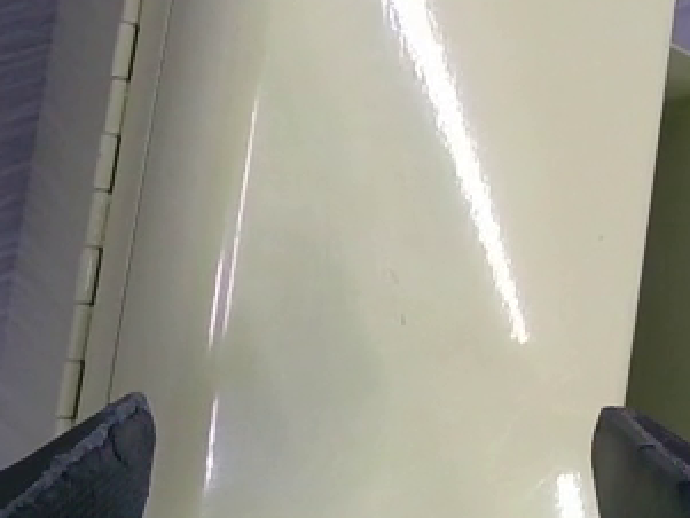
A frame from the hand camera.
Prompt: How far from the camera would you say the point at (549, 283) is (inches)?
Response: 9.1 in

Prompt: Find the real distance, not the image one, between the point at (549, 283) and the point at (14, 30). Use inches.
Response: 9.4 in

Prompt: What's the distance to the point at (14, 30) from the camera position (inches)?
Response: 14.0 in

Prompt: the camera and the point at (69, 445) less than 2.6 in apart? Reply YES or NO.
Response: NO

